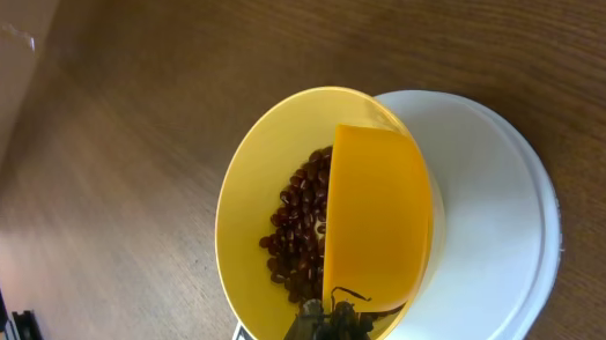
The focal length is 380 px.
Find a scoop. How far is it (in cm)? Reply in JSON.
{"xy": [379, 207], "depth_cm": 12.4}
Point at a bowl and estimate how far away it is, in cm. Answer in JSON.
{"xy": [293, 131], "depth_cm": 19.0}
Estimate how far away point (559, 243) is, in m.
0.164
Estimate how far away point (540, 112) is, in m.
0.193
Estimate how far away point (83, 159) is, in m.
0.514
